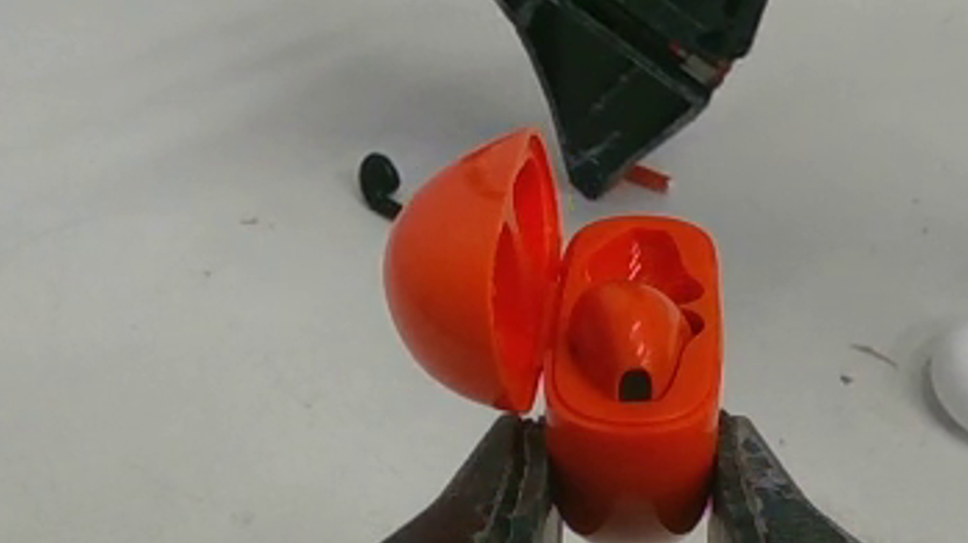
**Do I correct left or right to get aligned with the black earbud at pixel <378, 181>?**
Left

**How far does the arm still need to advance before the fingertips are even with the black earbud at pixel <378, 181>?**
7.8 inches

